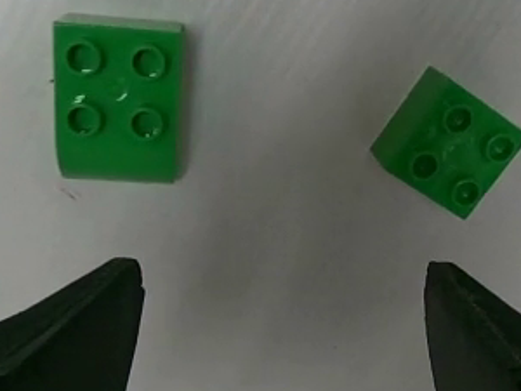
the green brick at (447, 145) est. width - 4 centimetres
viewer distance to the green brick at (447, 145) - 19 centimetres
